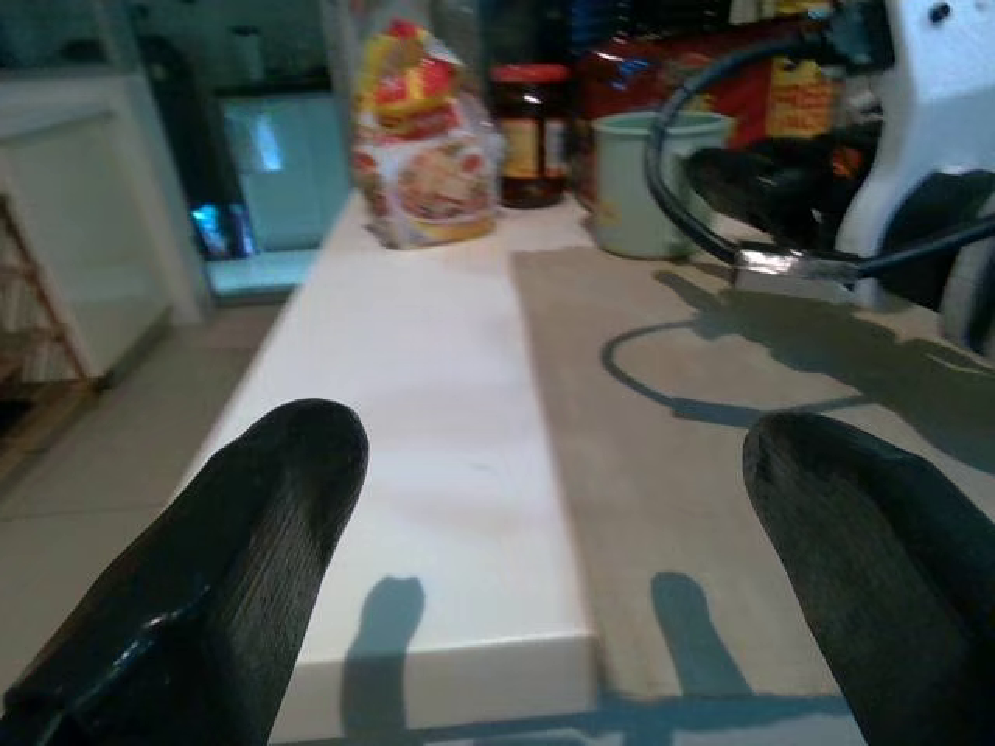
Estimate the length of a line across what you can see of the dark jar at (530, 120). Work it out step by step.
Actual size ≈ 10.9 cm
Edge pixels: (530, 64), (530, 207)
Apparent size = 207 - 64 = 143 px
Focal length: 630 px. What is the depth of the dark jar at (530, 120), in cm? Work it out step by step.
Depth = focal length * actual size / apparent size = 630 * 10.9 / 143 = 48.0 cm
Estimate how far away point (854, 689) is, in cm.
7.6
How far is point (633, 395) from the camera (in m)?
0.267
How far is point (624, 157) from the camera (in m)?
0.383
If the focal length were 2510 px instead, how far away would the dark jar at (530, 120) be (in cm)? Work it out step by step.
Depth = focal length * actual size / apparent size = 2510 * 10.9 / 143 = 191.3 cm
